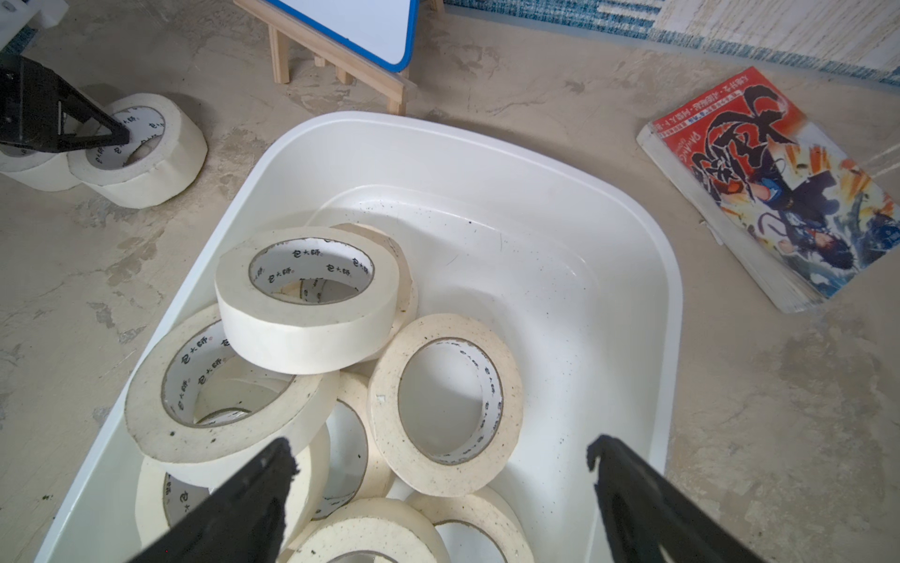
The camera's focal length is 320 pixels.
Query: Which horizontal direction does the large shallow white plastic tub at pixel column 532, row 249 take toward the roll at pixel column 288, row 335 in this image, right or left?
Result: Left
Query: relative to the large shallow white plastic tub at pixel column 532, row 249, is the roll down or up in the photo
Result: Down
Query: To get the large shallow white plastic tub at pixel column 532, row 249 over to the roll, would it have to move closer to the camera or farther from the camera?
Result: Closer
